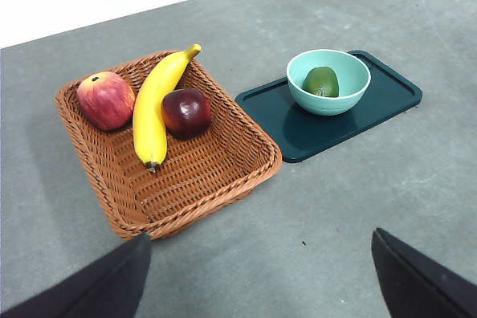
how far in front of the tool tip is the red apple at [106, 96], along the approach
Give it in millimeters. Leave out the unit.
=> 363
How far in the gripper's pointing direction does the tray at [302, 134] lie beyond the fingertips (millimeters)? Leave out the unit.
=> 395
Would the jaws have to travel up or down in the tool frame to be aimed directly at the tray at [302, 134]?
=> down
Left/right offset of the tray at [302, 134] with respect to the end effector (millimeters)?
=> right: 56
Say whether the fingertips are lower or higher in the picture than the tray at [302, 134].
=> Lower.
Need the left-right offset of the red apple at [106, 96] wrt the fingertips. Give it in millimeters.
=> left: 203
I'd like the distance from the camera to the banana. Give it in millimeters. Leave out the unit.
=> 469
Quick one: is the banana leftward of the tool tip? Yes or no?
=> Yes.
